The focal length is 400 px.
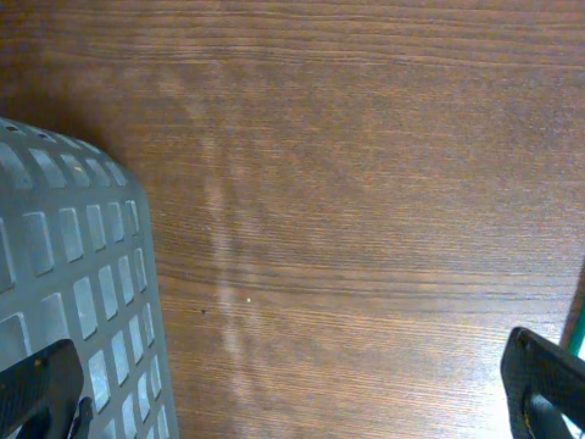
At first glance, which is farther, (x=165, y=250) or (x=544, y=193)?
(x=165, y=250)

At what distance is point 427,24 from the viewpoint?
0.263 metres

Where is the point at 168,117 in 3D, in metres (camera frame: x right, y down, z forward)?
(-0.091, -0.075, 0.289)

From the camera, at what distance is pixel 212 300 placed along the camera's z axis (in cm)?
30.4

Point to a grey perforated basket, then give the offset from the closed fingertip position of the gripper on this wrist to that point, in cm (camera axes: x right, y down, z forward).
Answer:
[1, 244], offset (-10.1, -2.5, 4.4)

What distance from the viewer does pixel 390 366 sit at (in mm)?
295

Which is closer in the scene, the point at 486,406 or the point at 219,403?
the point at 486,406

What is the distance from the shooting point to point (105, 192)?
0.227 metres

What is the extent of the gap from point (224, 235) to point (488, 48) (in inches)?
8.69

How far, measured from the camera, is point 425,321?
0.288 metres

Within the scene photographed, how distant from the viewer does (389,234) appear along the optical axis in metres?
0.283

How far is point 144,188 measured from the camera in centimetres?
29.9

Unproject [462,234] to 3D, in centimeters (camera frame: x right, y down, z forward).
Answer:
(11.8, 1.1, 27.8)

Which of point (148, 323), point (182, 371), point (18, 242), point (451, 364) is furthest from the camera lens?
point (182, 371)

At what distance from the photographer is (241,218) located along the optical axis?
0.293m

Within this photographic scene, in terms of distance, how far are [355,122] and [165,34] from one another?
0.150 meters

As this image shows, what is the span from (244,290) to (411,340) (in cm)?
12.9

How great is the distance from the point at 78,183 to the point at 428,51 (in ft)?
0.755
